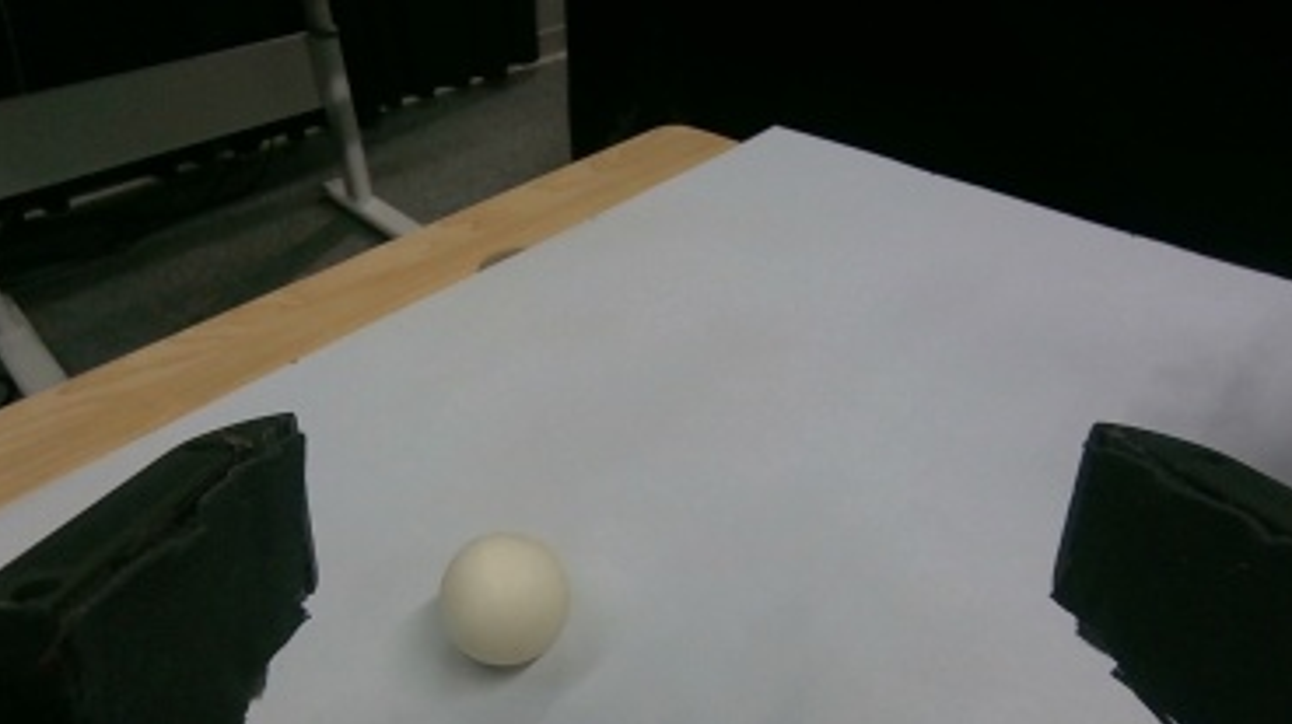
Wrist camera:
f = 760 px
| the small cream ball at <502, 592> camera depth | 0.22 metres |
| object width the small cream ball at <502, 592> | 0.04 metres |
